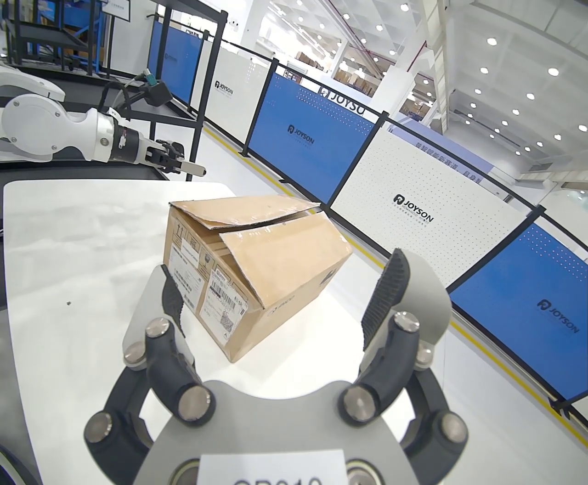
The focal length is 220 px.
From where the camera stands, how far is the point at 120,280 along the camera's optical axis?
39.8 centimetres

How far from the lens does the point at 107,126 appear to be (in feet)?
1.064

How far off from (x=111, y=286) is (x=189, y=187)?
1.371 ft

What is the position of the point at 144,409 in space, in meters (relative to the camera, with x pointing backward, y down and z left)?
(-0.282, 0.218, 0.190)

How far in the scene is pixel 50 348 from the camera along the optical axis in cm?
28.3

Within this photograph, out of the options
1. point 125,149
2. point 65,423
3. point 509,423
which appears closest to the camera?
point 65,423

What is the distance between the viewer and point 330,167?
2527mm

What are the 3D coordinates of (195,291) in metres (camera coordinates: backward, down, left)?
(-0.373, 0.083, 0.158)

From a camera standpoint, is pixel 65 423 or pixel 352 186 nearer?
pixel 65 423

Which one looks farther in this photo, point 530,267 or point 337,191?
point 337,191

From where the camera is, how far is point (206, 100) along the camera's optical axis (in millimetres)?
802

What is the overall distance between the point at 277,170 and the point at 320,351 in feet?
8.974

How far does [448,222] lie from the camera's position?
6.630 ft

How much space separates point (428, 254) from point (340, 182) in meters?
1.176

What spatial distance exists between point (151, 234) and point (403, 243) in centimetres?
233.3

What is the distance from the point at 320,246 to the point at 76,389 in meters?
0.412

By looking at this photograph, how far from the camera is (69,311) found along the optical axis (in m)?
0.326

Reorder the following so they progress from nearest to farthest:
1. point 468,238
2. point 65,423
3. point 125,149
point 65,423 < point 125,149 < point 468,238

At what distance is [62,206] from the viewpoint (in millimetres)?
460

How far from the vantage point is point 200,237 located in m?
0.319

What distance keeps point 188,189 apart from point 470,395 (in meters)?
2.053

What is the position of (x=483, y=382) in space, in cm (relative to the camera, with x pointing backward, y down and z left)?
(-155.9, 103.2, -144.5)
